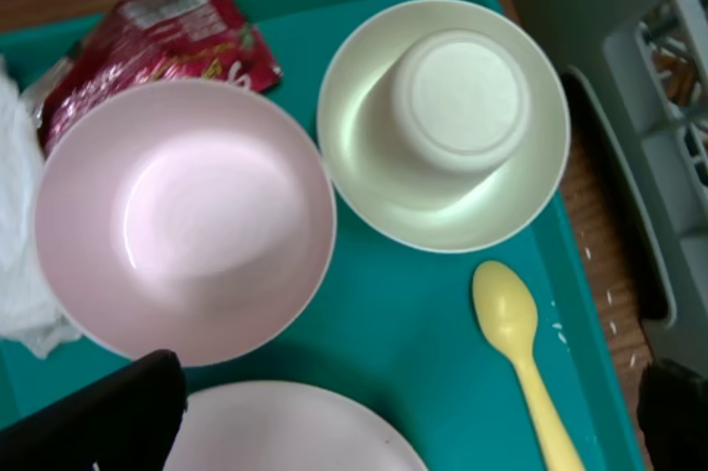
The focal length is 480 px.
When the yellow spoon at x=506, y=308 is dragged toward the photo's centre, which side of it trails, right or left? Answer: right
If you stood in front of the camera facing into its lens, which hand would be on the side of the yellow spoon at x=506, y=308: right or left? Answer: left
